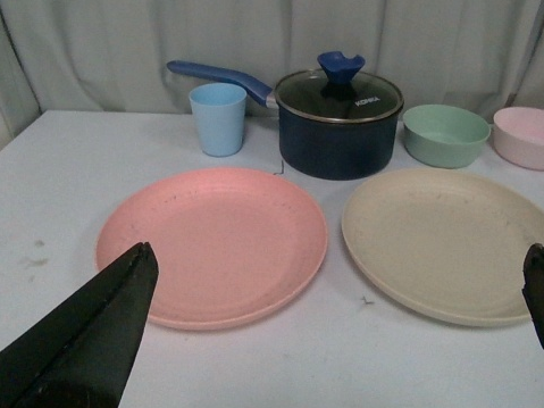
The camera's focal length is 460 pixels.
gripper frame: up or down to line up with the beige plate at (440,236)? down
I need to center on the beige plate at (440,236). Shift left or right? right
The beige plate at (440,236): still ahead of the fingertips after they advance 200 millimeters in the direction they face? yes
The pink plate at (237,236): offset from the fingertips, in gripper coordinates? left 63 millimeters, down 250 millimeters, forward 296 millimeters
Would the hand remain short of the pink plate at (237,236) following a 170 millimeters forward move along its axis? yes
